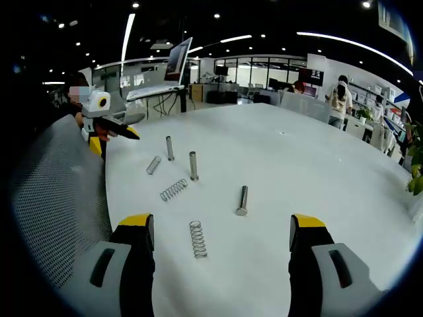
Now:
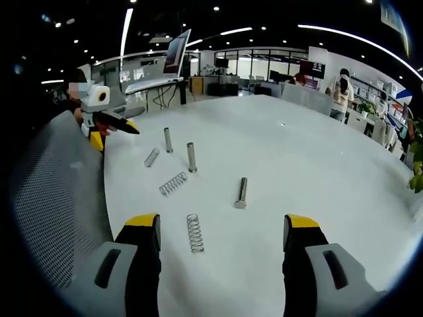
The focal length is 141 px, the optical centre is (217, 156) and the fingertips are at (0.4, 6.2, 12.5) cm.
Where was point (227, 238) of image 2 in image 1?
[229, 243]
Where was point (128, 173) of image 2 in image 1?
[130, 179]
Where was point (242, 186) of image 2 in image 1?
[243, 194]
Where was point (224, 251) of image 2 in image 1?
[226, 257]
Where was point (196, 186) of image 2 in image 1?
[197, 193]
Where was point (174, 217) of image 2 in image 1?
[176, 223]
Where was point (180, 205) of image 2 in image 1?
[181, 211]
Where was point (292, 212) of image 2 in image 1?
[298, 212]
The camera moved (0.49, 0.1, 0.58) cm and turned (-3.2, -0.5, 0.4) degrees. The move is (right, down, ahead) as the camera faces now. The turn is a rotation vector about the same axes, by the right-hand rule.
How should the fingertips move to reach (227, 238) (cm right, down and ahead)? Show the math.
Same point in image 1: (229, 243)
Lens distortion: too large to triangulate
Depth by eye: about 15.3 cm
Right of the camera: about 1.2 cm
Down from the camera: about 10.2 cm
From the fingertips = (right, down, depth) - fingertips = (1.2, 10.2, 15.3) - (0.4, 6.2, 12.5) = (0.8, 4.0, 2.8) cm
Between the fingers? no
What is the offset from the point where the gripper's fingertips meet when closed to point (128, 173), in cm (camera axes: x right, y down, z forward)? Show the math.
Same point in image 1: (130, 179)
Lens distortion: too large to triangulate
Depth by eye: about 24.7 cm
Right of the camera: about -18.3 cm
Down from the camera: about 3.6 cm
From the fingertips = (right, down, depth) - fingertips = (-18.3, 3.6, 24.7) - (0.4, 6.2, 12.5) = (-18.7, -2.6, 12.2) cm
Between the fingers? no
